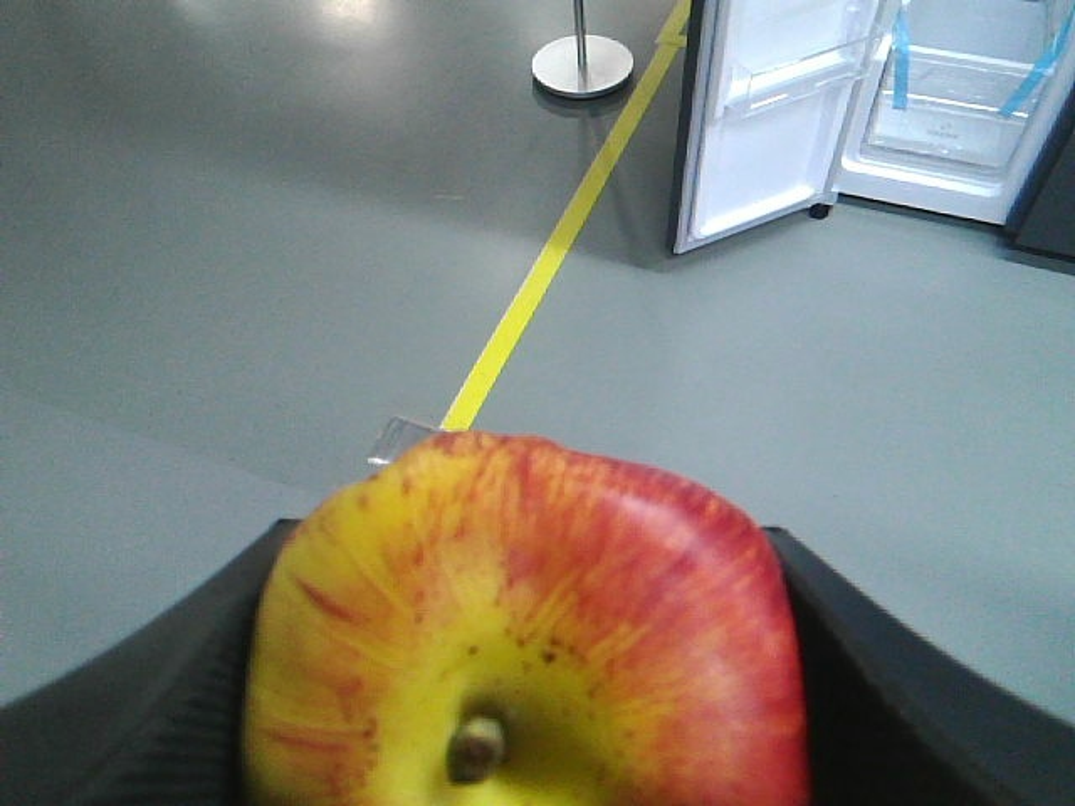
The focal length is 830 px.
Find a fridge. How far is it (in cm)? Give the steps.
Location: (924, 104)
Opposite edges: (679, 126), (1054, 126)
Size in pixels = 1054 - 679 = 375 px
Real size: about 73.1 cm
Depth = focal length * real size / size in pixels = 830 * 73.1 / 375 = 161.8 cm
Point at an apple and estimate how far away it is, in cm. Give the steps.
Location: (513, 620)
Opposite edges: (257, 618), (791, 618)
Size in pixels = 791 - 257 = 534 px
Real size: about 6.1 cm
Depth = focal length * real size / size in pixels = 830 * 6.1 / 534 = 9.5 cm
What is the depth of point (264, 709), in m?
0.09
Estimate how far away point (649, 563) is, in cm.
9.2
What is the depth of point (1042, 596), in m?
1.28
